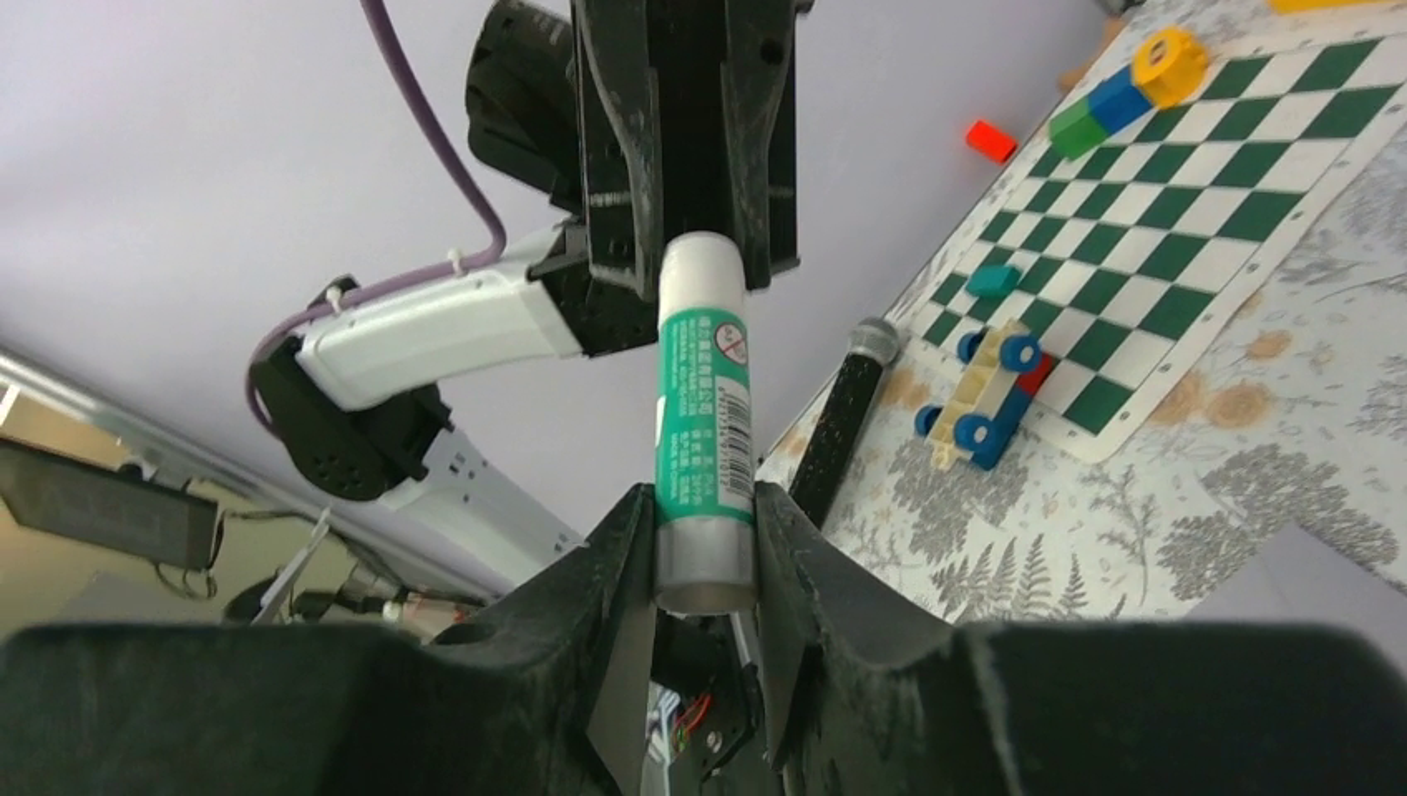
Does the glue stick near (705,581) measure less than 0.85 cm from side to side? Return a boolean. false
